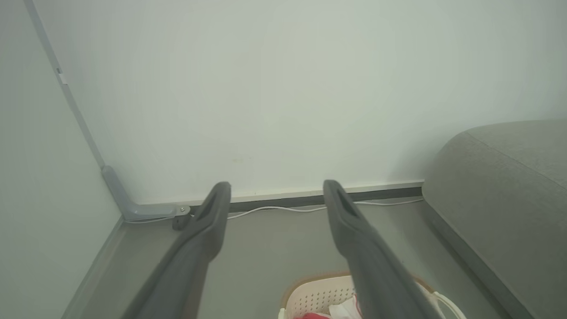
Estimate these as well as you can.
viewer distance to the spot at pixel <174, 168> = 28 inches
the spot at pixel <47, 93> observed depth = 19 inches
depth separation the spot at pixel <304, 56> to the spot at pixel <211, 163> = 5 inches
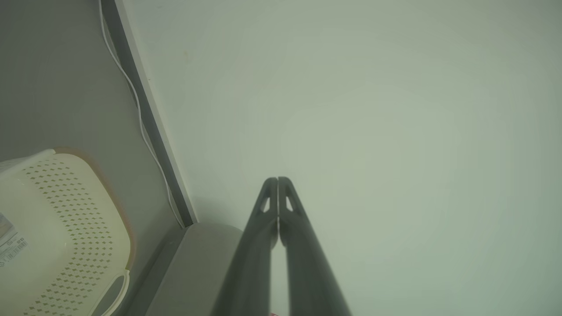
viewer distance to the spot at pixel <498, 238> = 35 inches
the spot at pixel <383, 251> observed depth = 39 inches
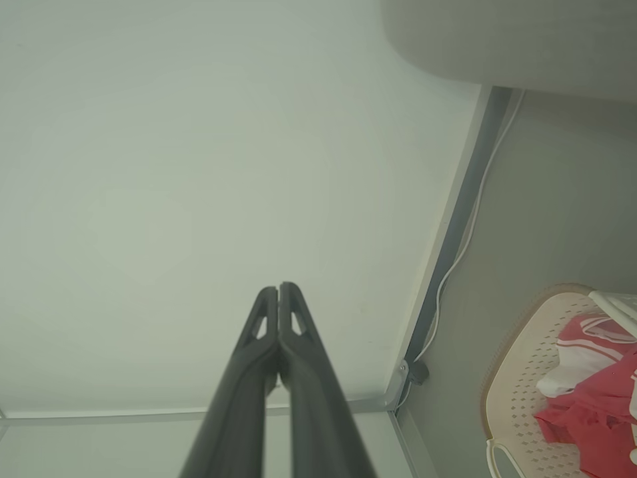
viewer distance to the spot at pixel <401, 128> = 29 inches
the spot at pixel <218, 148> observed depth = 26 inches
